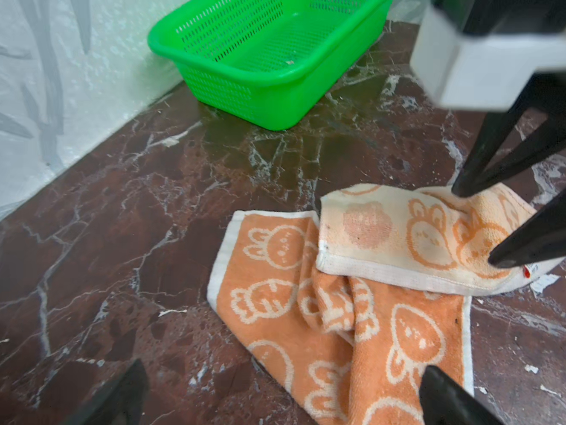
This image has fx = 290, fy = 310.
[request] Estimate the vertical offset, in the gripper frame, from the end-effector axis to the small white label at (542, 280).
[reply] down: 6.9 cm
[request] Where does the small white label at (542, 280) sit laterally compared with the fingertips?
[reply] right: 22.8 cm
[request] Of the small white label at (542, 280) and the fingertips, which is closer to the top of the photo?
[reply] the small white label at (542, 280)
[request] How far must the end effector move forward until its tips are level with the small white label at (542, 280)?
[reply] 13.5 cm
